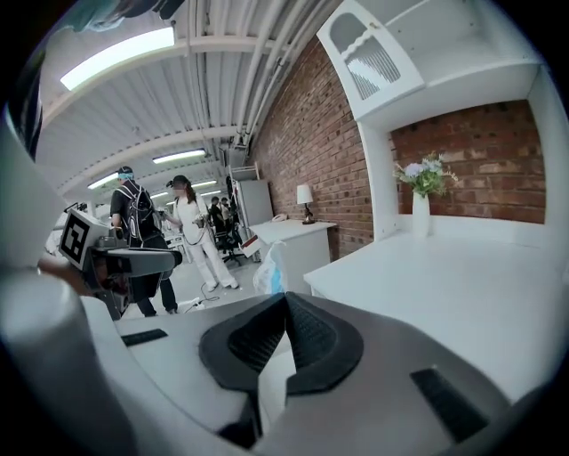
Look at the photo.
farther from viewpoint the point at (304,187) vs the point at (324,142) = the point at (304,187)
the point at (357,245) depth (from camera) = 97 centimetres
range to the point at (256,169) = 281 centimetres
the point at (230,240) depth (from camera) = 247 centimetres
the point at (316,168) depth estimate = 120 centimetres
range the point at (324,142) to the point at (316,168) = 26 centimetres
